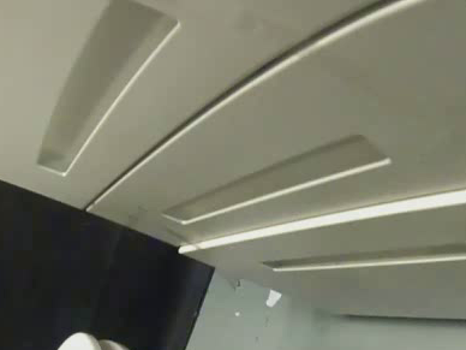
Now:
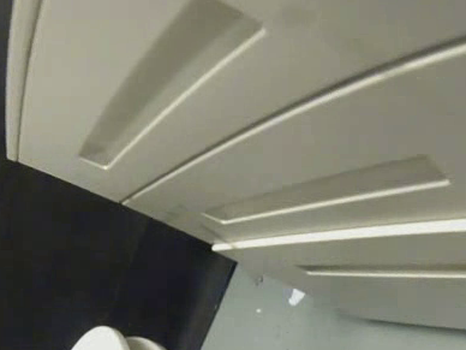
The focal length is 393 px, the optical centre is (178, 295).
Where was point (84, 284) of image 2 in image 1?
[62, 296]
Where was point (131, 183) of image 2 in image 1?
[91, 188]
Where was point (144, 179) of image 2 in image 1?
[102, 183]
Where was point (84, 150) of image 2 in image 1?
[42, 158]
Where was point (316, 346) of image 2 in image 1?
[295, 346]
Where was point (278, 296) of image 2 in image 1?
[255, 299]
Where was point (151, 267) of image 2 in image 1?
[129, 276]
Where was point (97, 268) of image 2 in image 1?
[75, 279]
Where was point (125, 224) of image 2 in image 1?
[101, 234]
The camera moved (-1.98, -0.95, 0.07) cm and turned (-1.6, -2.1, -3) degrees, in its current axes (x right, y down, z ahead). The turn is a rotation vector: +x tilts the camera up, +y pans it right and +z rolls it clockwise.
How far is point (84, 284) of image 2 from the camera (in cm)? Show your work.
Match in image 1: (62, 296)
Lens distortion: small
With the camera's turn undone = (62, 296) rotated by (1.6, 2.1, 3) degrees = (78, 279)
Parallax in x = 78 - 84 = -6 px, too small to triangulate
Depth ≈ 110.5 cm
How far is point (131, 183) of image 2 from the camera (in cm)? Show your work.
Match in image 1: (91, 188)
Lens distortion: too large to triangulate
Depth ≈ 34.5 cm
